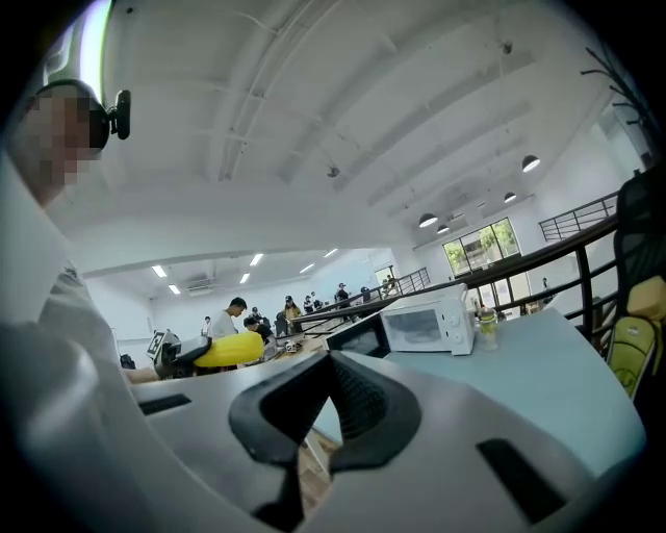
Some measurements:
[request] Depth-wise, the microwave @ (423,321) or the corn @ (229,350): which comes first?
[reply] The corn
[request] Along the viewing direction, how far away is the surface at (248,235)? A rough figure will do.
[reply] 7 feet
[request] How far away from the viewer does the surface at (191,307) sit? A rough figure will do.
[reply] 14 feet
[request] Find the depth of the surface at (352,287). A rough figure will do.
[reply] 18 feet
